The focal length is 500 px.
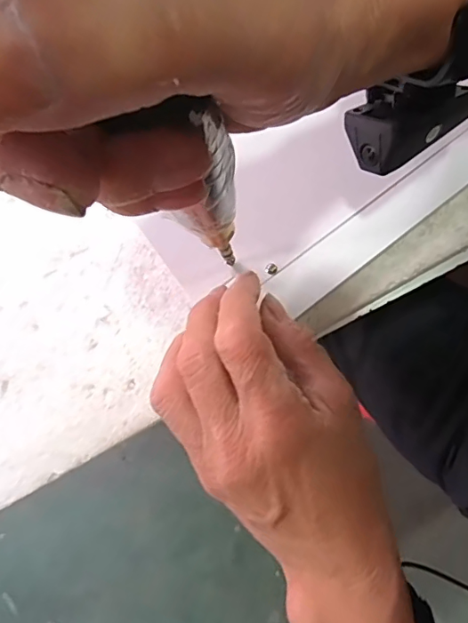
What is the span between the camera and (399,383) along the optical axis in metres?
0.478

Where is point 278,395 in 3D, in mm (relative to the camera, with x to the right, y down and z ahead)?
(22, 33, 226)

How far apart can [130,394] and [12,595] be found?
1050 mm

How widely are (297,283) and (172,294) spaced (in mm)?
75

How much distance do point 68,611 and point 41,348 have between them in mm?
1021

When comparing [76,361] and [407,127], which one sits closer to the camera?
[407,127]

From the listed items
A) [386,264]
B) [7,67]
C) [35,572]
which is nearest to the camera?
[7,67]

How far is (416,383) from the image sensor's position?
0.466m

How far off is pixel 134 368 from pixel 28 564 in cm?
103.7

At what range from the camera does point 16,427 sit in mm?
315

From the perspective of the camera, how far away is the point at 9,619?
1.165 metres

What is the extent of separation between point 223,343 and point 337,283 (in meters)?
0.093

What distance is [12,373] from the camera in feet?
1.048

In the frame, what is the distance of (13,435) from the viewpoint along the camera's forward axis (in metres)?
0.314

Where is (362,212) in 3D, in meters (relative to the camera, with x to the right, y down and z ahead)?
(0.080, -0.063, 0.286)

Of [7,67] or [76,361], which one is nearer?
[7,67]

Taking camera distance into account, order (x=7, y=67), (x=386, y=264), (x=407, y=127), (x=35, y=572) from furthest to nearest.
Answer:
(x=35, y=572)
(x=386, y=264)
(x=407, y=127)
(x=7, y=67)

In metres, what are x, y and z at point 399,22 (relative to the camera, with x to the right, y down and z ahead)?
(0.054, -0.095, 0.142)

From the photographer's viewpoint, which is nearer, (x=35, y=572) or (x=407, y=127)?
(x=407, y=127)

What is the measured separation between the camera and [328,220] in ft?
0.942

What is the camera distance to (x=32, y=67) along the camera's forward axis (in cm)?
7.7

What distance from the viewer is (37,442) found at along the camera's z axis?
0.312 metres

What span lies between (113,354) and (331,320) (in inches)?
5.01
